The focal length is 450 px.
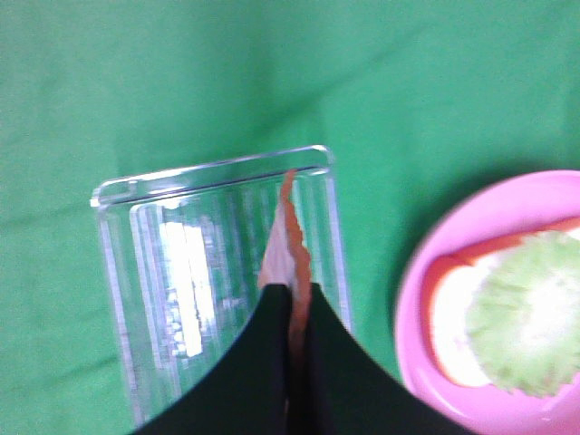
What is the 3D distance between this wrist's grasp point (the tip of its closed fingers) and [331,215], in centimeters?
19.0

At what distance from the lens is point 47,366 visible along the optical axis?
293 mm

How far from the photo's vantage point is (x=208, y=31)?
0.933ft

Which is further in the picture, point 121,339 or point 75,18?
point 121,339

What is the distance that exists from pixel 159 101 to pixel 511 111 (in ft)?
0.795

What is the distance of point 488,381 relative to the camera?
31.6cm

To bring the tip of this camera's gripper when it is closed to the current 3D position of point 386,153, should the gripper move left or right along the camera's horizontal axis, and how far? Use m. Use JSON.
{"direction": "right", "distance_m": 0.068}

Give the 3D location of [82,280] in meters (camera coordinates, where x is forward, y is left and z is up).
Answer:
(0.291, 0.133, -0.053)

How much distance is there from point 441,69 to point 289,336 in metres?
0.263

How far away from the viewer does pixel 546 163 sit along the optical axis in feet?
1.081

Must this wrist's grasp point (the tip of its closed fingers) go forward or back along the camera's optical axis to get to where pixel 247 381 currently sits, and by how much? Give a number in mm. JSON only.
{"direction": "back", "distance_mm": 47}

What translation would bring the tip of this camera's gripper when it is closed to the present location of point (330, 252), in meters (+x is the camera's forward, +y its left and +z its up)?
(0.189, -0.029, -0.006)

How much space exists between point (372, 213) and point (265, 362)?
24.4 centimetres

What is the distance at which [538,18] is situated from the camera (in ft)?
1.030

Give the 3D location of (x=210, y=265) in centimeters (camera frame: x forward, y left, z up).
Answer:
(30.1, 5.2, -4.6)

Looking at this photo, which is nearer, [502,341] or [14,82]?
[14,82]

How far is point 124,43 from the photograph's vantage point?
27.9 centimetres

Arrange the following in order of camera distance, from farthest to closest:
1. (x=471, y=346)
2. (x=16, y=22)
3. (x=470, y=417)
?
(x=470, y=417) > (x=471, y=346) > (x=16, y=22)

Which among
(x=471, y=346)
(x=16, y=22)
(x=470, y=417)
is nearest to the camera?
(x=16, y=22)

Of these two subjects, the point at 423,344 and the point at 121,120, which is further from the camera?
the point at 423,344

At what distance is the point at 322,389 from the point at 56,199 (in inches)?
10.30

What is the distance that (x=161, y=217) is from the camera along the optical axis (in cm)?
29.3

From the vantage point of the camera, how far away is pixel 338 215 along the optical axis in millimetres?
308

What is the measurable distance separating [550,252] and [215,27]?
0.883 feet

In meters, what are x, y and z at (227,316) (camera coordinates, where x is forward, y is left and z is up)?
(0.306, 0.042, -0.081)

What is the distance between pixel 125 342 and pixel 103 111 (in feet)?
0.493

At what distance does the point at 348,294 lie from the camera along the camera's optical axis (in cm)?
31.5
